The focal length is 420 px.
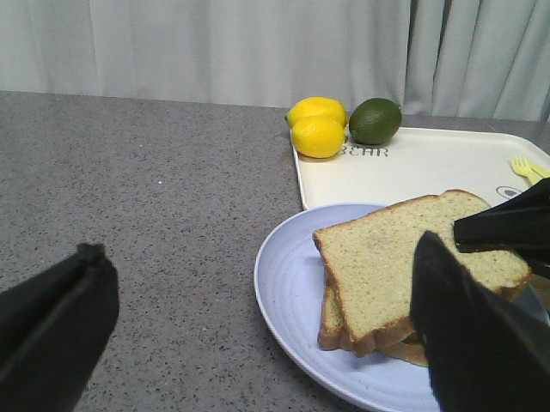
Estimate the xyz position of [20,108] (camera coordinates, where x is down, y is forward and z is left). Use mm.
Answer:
(-119, 643, 387)

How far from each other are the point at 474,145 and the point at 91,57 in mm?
620

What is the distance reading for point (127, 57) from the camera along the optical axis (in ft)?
2.232

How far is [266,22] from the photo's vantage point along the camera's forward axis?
26.58 inches

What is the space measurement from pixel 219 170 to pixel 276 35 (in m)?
0.282

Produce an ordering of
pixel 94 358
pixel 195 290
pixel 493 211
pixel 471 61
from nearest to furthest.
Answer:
pixel 94 358 → pixel 493 211 → pixel 195 290 → pixel 471 61

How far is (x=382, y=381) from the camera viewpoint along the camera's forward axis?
288mm

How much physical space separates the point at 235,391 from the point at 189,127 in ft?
1.439

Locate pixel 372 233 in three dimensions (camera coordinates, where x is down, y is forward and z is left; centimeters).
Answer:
(3.7, 33.8, -7.8)

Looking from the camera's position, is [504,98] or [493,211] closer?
[493,211]

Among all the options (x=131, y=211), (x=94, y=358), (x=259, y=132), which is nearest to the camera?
(x=94, y=358)

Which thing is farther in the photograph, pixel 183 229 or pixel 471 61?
pixel 471 61

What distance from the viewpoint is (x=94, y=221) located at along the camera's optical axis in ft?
1.375

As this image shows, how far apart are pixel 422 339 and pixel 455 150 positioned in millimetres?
601

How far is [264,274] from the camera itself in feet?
1.124

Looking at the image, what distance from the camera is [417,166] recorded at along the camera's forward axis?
58.4cm

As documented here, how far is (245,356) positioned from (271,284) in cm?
6.2

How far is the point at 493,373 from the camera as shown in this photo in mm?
73

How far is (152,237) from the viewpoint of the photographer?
40.5 centimetres

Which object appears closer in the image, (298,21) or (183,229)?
(183,229)

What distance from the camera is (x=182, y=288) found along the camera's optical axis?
35.0 centimetres

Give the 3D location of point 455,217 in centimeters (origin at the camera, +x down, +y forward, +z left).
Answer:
(2.4, 32.9, -13.9)

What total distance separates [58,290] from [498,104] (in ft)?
2.772
